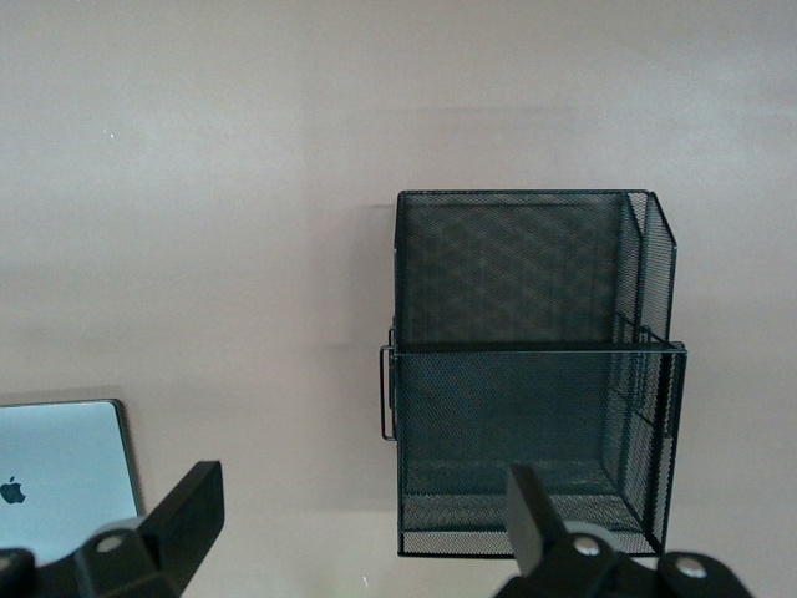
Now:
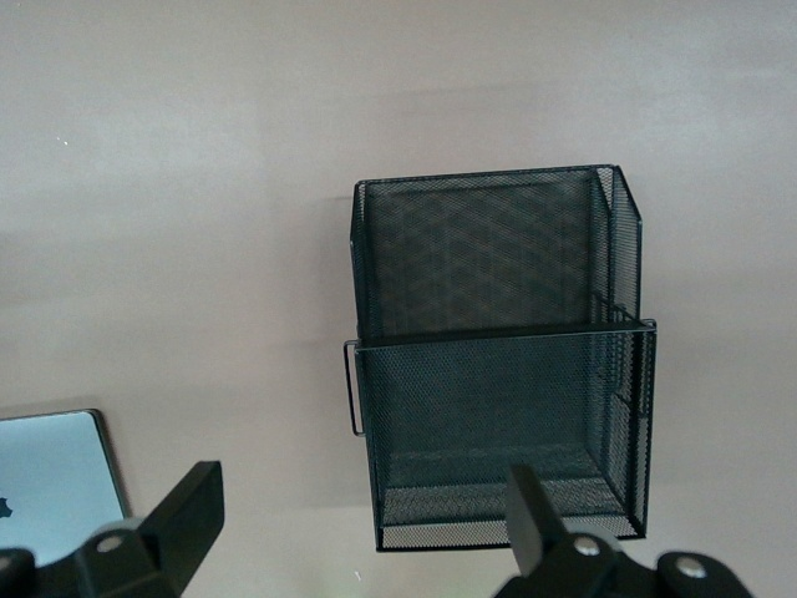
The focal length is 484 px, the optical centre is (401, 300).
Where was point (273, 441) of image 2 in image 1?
[291, 442]
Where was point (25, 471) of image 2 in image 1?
[42, 457]
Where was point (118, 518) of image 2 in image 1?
[127, 514]
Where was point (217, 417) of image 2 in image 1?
[237, 415]
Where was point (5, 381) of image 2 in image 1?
[30, 367]
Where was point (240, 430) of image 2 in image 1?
[260, 429]
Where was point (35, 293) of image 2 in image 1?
[67, 281]
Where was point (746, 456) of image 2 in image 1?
[756, 483]
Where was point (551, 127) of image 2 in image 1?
[586, 151]
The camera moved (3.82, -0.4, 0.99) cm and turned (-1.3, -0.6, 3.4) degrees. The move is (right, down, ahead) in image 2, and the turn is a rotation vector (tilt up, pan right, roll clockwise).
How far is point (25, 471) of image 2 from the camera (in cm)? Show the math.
In image 1: (42, 457)
Lens distortion: small
Without the rotation = (42, 457) rotated by (1.3, 0.6, -3.4) degrees = (62, 464)
Shift in x = 62 - 25 = 37 px
Pixels from centre = 62 - 401 = -339 px
Depth = (focal length * move right - pixels from centre * move ahead) / shift = (484 * 3.82 - (-339) * 0.99) / 37 = (1848.88 - (-335.61)) / 37 = 2184.49 / 37 = 59.0 cm
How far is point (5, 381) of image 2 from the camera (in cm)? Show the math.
In image 1: (30, 367)
Lens distortion: small
Without the rotation = (30, 367) rotated by (1.3, 0.6, -3.4) degrees = (43, 377)
Shift in x = 43 - 5 = 38 px
Pixels from centre = 43 - 401 = -358 px
Depth = (focal length * move right - pixels from centre * move ahead) / shift = (484 * 3.82 - (-358) * 0.99) / 38 = (1848.88 - (-354.42)) / 38 = 2203.3 / 38 = 58.0 cm
